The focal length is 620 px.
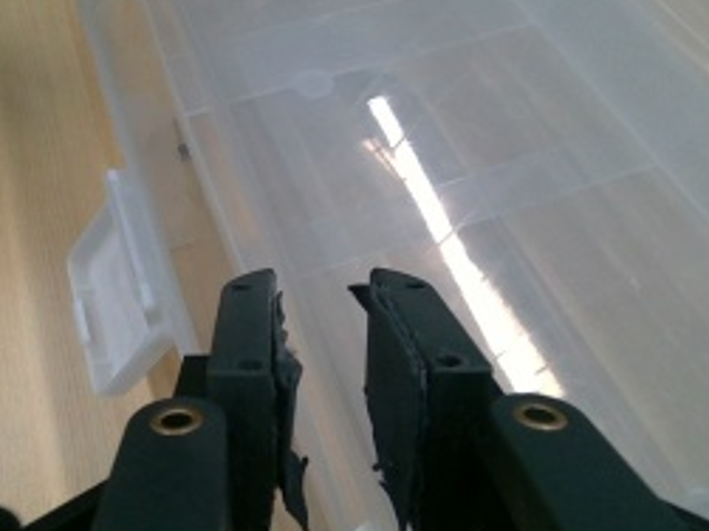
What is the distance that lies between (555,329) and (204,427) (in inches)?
9.33

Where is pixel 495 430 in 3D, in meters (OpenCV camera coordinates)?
(0.015, 0.018, 0.071)

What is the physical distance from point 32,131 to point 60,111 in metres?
0.022

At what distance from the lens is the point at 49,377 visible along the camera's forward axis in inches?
10.59

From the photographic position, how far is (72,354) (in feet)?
0.906

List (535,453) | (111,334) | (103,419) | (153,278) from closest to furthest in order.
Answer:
(535,453) → (153,278) → (111,334) → (103,419)

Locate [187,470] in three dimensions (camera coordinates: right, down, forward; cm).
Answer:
(-1.7, 2.0, 5.9)

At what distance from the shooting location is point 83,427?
25.8cm

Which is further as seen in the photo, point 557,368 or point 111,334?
point 557,368

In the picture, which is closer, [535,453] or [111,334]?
[535,453]

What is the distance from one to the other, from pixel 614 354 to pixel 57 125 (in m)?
0.326

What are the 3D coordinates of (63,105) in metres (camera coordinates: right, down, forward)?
(-0.182, -0.101, 0.366)

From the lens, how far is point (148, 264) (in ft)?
0.630

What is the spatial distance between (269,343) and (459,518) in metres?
0.033

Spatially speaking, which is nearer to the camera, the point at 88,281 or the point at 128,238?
the point at 128,238

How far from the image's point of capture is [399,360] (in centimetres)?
8.4

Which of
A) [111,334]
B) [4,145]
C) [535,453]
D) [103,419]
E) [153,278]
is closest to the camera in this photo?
[535,453]

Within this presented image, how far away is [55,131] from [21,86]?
0.051m

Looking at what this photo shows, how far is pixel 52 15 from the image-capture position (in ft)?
1.352

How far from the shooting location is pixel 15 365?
270 millimetres

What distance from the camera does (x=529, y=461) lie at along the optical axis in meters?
0.064

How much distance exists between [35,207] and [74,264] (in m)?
0.110

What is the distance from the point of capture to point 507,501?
0.218ft
